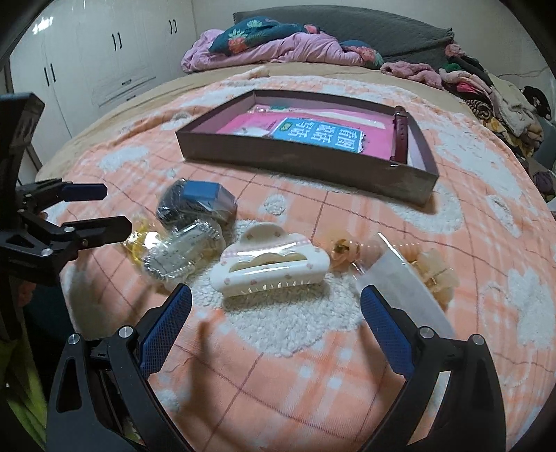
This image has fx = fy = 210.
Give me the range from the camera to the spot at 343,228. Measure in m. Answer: Around 0.166 m.
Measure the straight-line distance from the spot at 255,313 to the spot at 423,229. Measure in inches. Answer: I'd say 6.2 in.
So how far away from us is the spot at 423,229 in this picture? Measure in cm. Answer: Approximately 15.8 cm.
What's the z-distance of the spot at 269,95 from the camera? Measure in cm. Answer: 36.2 cm from the camera.
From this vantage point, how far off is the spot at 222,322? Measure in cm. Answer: Approximately 12.8 cm.
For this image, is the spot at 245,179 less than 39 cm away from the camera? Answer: Yes
